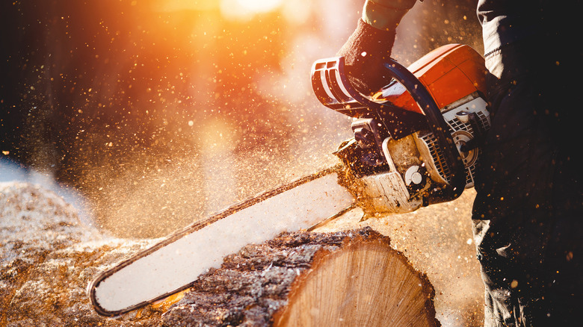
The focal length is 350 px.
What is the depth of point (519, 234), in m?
0.468
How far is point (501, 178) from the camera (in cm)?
47.7
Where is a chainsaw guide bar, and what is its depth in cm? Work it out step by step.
Pixel: (217, 241)
Endpoints: (92, 301), (338, 185)
Size in the image = √((338 - 92)² + (301 - 185)²) = 272 px
Real size ≈ 45.8 cm
Distance from the camera = focal length × real size / size in the image = 350 × 45.8 / 272 = 58.9 cm
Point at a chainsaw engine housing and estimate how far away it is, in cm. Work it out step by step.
Pixel: (410, 128)
Endpoints: (349, 185), (482, 63)
Size in the image = √((482 - 349)² + (185 - 63)²) = 180 px
Real size ≈ 27.4 cm
Distance from the camera = focal length × real size / size in the image = 350 × 27.4 / 180 = 53.3 cm
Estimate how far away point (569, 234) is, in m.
0.449
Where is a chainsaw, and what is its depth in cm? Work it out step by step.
Pixel: (368, 172)
Endpoints: (96, 310), (482, 89)
Size in the image = √((482 - 96)² + (310 - 89)²) = 445 px
Real size ≈ 70.1 cm
Distance from the camera = focal length × real size / size in the image = 350 × 70.1 / 445 = 55.1 cm
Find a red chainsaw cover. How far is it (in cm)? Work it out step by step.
Pixel: (442, 77)
Endpoints: (377, 98), (483, 61)
Size in the image = √((483 - 377)² + (98 - 61)²) = 112 px
Real size ≈ 17.7 cm
Distance from the camera = focal length × real size / size in the image = 350 × 17.7 / 112 = 55.3 cm
